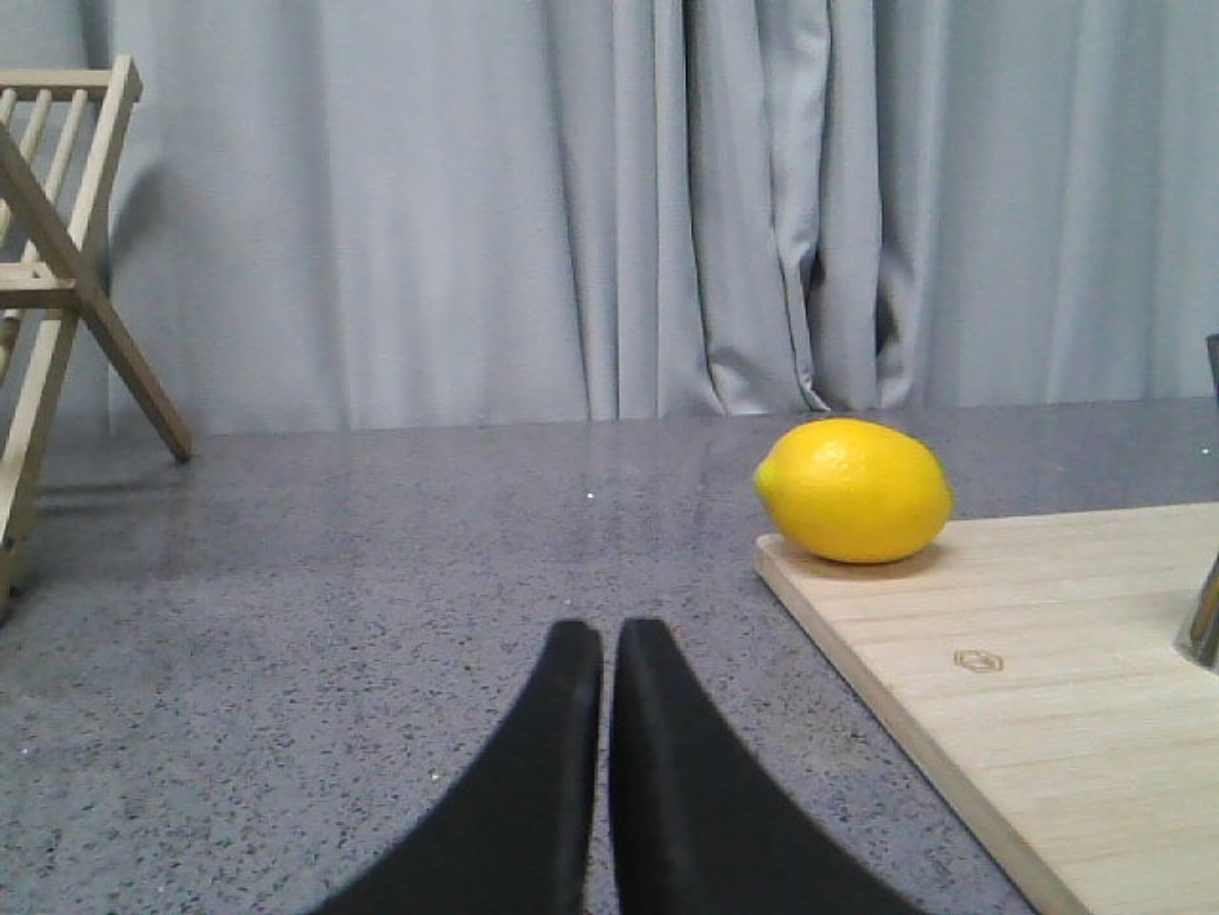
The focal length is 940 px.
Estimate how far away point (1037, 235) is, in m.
0.813
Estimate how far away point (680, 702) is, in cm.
8.8
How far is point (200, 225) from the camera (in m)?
0.713
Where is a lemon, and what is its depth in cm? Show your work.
Location: (852, 488)
Endpoints: (757, 470), (951, 513)
Span in pixels = √((951 - 757)² + (513 - 470)²) = 199 px
Real span ≈ 8.6 cm
Distance = focal length × real span / span in pixels = 940 × 8.6 / 199 = 40.6 cm
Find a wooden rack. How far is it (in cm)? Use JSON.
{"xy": [58, 269], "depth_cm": 48.8}
